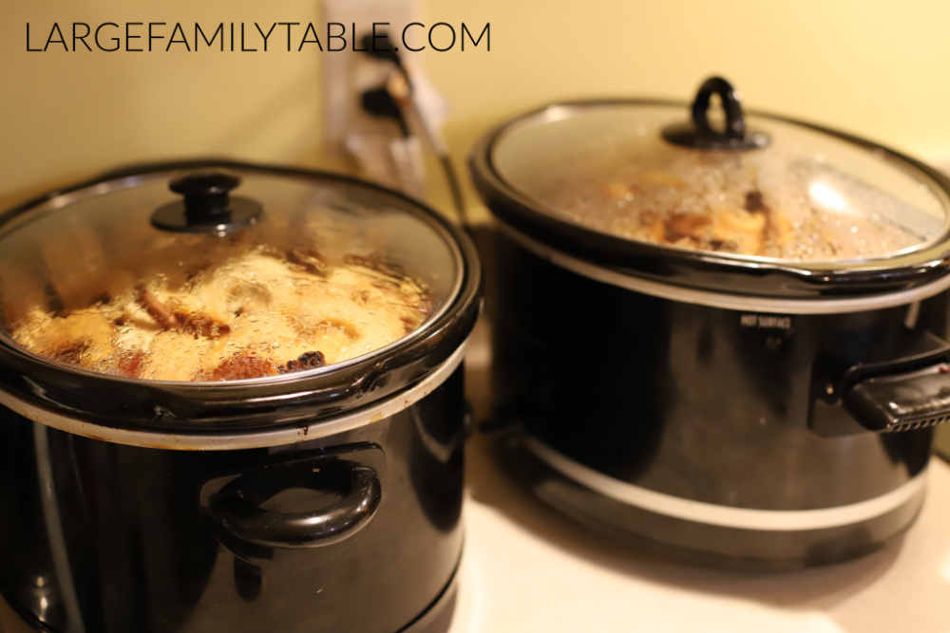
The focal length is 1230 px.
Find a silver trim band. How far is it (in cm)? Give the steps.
Position in the image: (724, 511)
Opposite edges: (527, 449), (921, 492)
Size in pixels = √((921 - 527)² + (492 - 449)²) = 396 px
Real size ≈ 26.1 cm
Depth = focal length × real size / size in pixels = 1230 × 26.1 / 396 = 81.1 cm
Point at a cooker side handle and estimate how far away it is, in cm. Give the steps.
Position in the image: (294, 530)
Opposite edges: (210, 526), (381, 495)
Size in pixels = √((381 - 210)² + (526 - 495)²) = 174 px
Real size ≈ 9.1 cm
Depth = focal length × real size / size in pixels = 1230 × 9.1 / 174 = 64.3 cm
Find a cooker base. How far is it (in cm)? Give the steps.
Position in the image: (707, 534)
Opposite edges: (510, 474), (903, 531)
Size in pixels = √((903 - 510)² + (531 - 474)²) = 397 px
Real size ≈ 26.6 cm
Depth = focal length × real size / size in pixels = 1230 × 26.6 / 397 = 82.4 cm
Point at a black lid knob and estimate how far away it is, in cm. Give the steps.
Position in the image: (206, 205)
Opposite edges: (156, 210), (258, 204)
Size in pixels = √((258 - 156)² + (210 - 204)²) = 102 px
Real size ≈ 6.3 cm
Depth = focal length × real size / size in pixels = 1230 × 6.3 / 102 = 76.0 cm
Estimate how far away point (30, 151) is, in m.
0.889
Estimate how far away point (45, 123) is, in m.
0.886
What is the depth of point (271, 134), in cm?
96.7
